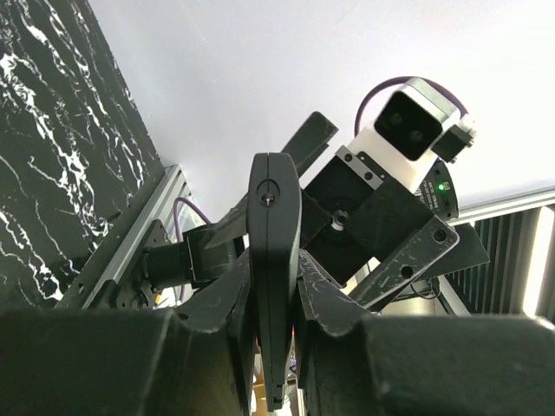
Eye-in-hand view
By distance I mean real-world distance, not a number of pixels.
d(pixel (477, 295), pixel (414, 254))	4.08 m.
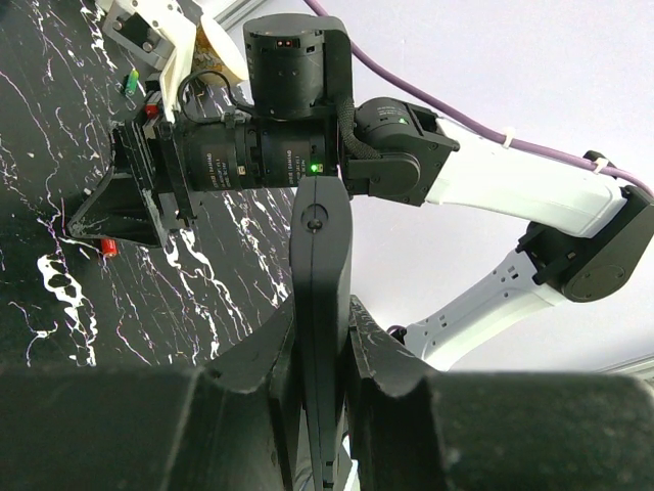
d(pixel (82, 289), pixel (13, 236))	0.06 m.
